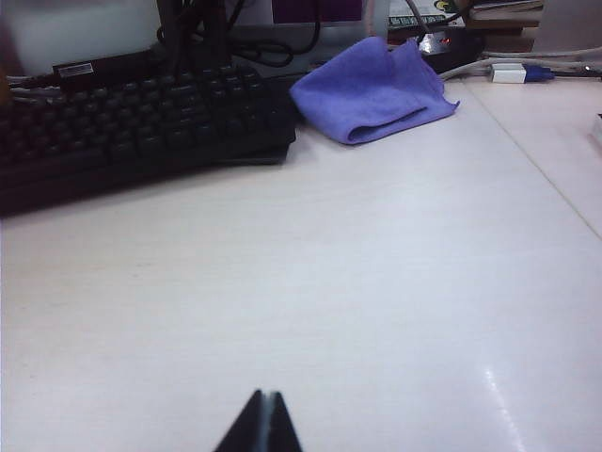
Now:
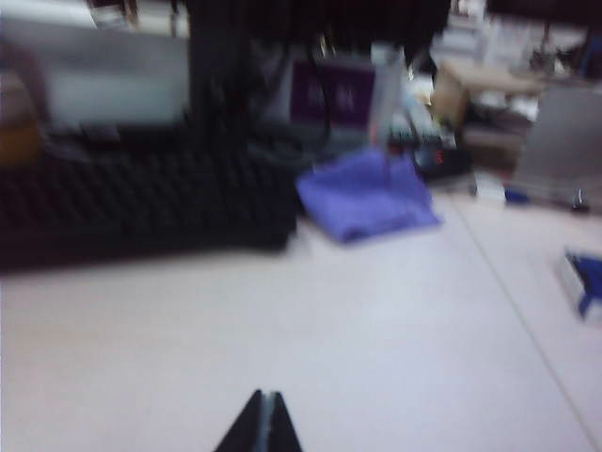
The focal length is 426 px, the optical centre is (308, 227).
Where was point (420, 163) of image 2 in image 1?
[427, 48]
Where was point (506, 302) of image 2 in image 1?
[539, 177]
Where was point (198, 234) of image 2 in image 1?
[187, 150]
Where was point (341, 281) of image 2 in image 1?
[352, 180]
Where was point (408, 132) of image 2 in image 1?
[409, 15]
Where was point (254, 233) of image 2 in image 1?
[248, 142]
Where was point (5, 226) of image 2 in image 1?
out of view
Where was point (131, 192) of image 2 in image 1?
[107, 117]
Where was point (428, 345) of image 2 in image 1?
[455, 229]
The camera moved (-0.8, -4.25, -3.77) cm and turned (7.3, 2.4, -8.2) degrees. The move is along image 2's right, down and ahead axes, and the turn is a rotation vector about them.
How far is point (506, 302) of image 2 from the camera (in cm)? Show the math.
Match in image 1: (539, 177)
Lens distortion: small
Corrected for the turn = (539, 177) rotated by (-7.3, -2.4, 8.2) degrees = (517, 263)
Disparity in y = 263 - 302 = -39 px
Pixels from centre = 263 - 227 = 36 px
Depth = (focal length * move down - pixels from centre * move ahead) / disparity = (426 * (-4.25) - 36 * (-3.77)) / (-39) = (-1810.5 - (-135.72)) / (-39) = -1674.78 / (-39) = 42.9 cm
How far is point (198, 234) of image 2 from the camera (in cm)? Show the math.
Match in image 1: (187, 150)
Lens distortion: small
Corrected for the turn = (187, 150) rotated by (-7.3, -2.4, 8.2) degrees = (178, 187)
Disparity in y = 187 - 234 = -47 px
Pixels from centre = 187 - 227 = -40 px
Depth = (focal length * move down - pixels from centre * move ahead) / disparity = (426 * (-4.25) - (-40) * (-3.77)) / (-47) = (-1810.5 - 150.8) / (-47) = -1961.3 / (-47) = 41.7 cm
